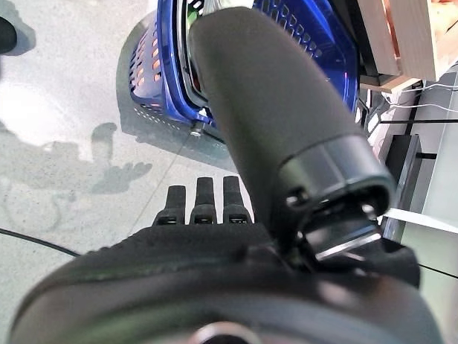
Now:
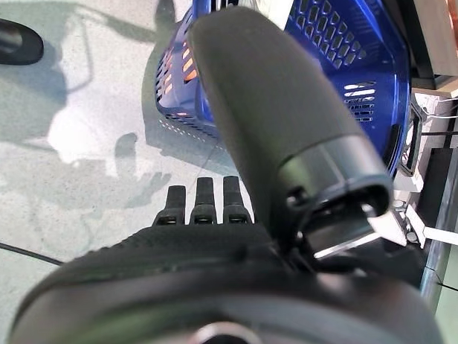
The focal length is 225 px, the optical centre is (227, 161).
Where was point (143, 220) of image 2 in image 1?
[121, 202]
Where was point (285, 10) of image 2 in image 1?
hidden
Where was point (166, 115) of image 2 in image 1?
[141, 105]
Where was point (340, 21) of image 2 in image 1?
[297, 24]
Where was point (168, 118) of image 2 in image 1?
[143, 107]
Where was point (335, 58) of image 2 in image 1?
hidden
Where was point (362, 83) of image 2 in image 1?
hidden
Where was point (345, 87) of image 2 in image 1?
hidden
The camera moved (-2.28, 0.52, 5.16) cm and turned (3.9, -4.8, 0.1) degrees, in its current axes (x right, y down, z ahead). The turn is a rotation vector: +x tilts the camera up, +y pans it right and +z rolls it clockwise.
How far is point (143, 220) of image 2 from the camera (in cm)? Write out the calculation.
Match in image 1: (121, 202)
Lens distortion: small
With the camera's turn undone = (121, 202) rotated by (-3.9, 4.8, -0.1) degrees = (142, 216)
Disparity in y = 216 − 220 = -4 px, too small to triangulate
Depth ≈ 48.3 cm
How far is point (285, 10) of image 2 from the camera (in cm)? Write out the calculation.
Match in image 1: hidden, so can't triangulate
Depth ≈ 30.5 cm
